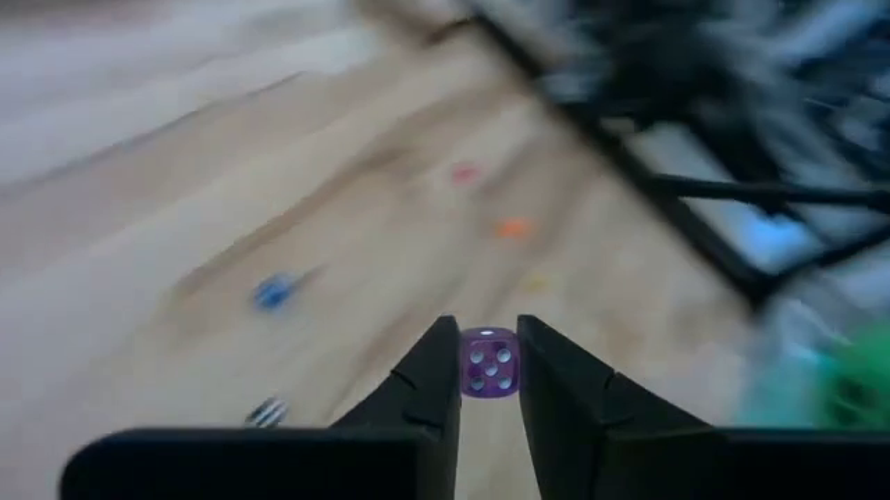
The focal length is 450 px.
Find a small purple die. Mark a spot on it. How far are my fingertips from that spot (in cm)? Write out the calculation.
Where the fingertips would meet: at (490, 332), depth ≈ 11.0 cm
Small purple die: at (490, 345), depth ≈ 10.6 cm
Forward = object depth - fingertip depth = 10.6 - 11.0 = -0.4 cm
Right of the fingertips ≈ 0.0 cm
Down from the fingertips ≈ 0.2 cm
Distance = sqrt(forward^2 + right^2 + down^2) = sqrt((-0.4)^2 + 0.0^2 + 0.2^2) = 0.4 cm
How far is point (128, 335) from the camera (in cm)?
23.6
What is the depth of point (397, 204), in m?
0.384
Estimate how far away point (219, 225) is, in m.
0.292
